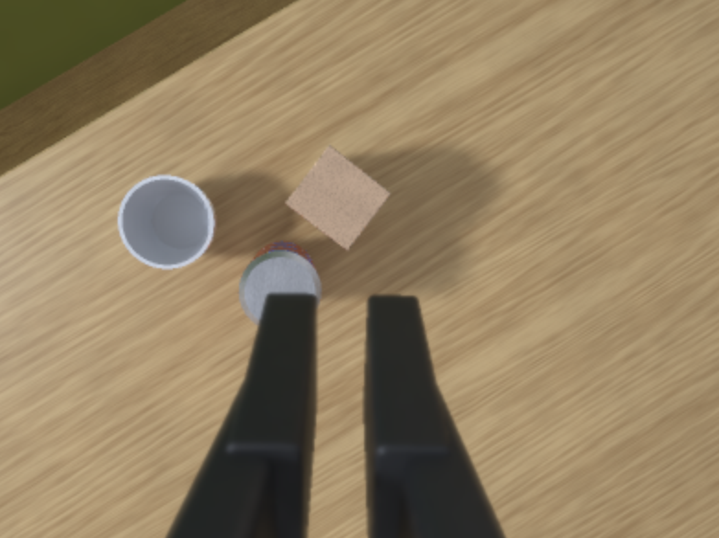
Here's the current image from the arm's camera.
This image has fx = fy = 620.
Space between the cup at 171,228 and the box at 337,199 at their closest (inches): 2.1 inches
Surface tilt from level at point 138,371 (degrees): 0 deg
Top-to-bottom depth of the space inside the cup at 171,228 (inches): 2.3 inches
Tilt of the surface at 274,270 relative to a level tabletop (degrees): 0 deg
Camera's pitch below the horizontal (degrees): 82 deg
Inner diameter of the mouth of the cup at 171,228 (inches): 2.5 inches
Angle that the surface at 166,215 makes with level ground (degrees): 0 deg
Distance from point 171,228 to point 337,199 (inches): 6.6 inches
